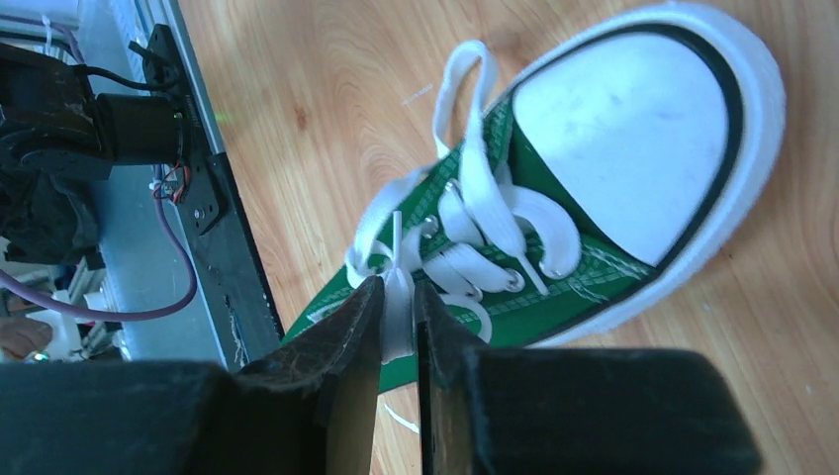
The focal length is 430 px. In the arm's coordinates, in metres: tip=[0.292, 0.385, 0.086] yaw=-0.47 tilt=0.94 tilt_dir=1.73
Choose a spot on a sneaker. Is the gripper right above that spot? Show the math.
Sneaker: at (593, 190)
Spot straight below the gripper: (398, 286)
Gap right in the image: about 0.057 m
Gap up in the image: about 0.033 m
Image right, in the arm's axes = (cos(yaw), sin(yaw)) = (cos(-0.47), sin(-0.47)) = (0.892, -0.453)
Image up, in the arm's axes = (-sin(yaw), cos(yaw)) = (0.453, 0.892)
Move = gap right * image right + gap up * image up = 0.057 * (0.892, -0.453) + 0.033 * (0.453, 0.892) = (0.066, 0.004) m
New position = tip + move = (0.292, 0.385) + (0.066, 0.004) = (0.358, 0.389) m
Distance to move = sqrt(0.066^2 + 0.004^2) = 0.066 m
Lined up (within 0.02 m)? 0.066 >= 0.02, so no
